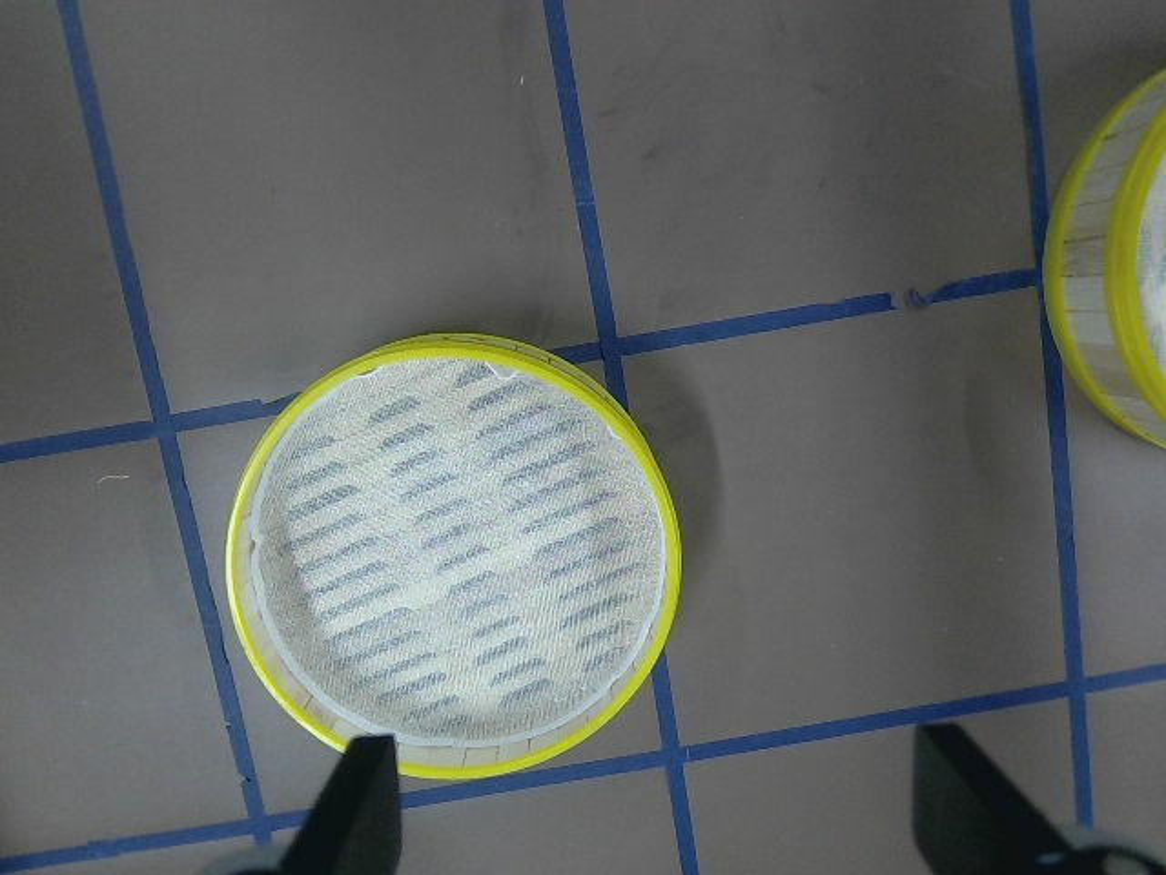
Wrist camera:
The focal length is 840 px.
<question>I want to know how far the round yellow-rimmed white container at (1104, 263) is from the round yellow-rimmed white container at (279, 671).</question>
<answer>Approximately 45.5 cm.</answer>
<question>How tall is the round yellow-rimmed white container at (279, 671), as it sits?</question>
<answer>I'd say 6.0 cm.</answer>
